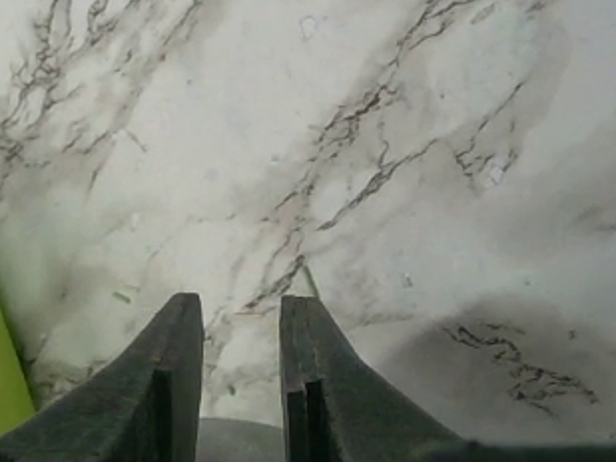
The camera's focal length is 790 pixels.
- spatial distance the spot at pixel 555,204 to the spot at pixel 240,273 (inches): 4.3
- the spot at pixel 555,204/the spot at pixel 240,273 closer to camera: spot at pixel 555,204
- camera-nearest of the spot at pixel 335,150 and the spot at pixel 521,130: spot at pixel 521,130
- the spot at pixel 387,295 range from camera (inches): 9.1
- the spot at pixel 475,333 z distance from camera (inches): 8.4
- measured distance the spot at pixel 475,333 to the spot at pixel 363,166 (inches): 2.3
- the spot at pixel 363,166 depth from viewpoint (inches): 9.2
